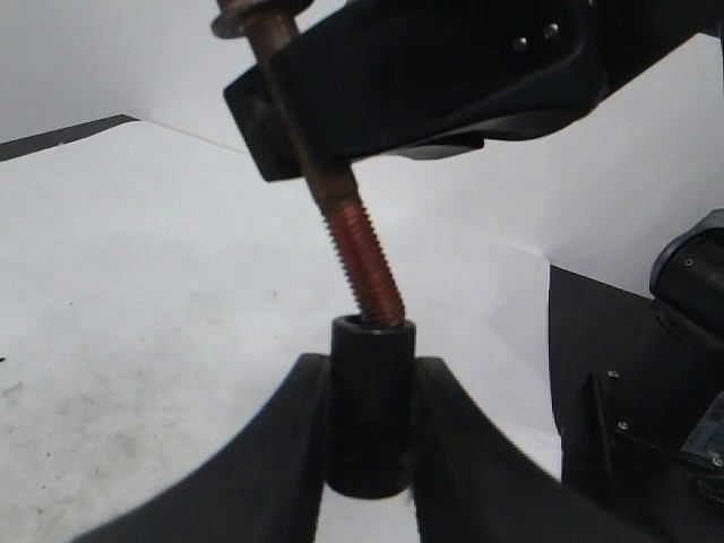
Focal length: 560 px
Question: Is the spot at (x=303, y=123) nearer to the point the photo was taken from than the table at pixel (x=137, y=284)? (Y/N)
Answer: Y

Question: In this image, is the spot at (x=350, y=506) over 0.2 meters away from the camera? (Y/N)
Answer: Y

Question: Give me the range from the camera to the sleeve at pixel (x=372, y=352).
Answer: 0.108 meters

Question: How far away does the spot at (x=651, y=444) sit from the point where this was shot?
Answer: 0.409 meters

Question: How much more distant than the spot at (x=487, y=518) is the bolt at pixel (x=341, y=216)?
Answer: 0.044 meters

